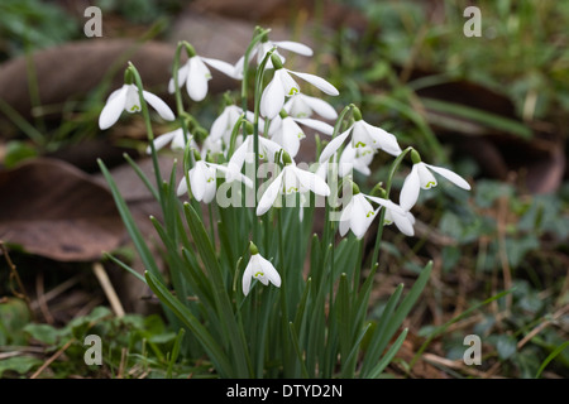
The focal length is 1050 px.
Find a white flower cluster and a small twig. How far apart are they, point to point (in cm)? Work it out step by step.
White flower cluster: at (281, 144), depth ≈ 41.5 cm
Small twig: at (503, 248), depth ≈ 61.1 cm
Difference across the image ≈ 13.9 cm
Depth difference = 61.1 − 41.5 = 19.6 cm
Straight-line distance = √(difference across the image² + depth difference²) = √(13.9² + 19.6²) = 24.0 cm
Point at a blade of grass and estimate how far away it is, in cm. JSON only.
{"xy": [130, 224], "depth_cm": 46.9}
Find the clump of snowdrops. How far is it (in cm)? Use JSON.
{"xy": [271, 220], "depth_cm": 43.1}
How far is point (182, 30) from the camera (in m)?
0.838
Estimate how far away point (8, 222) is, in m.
0.551
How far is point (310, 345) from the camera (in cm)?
44.6
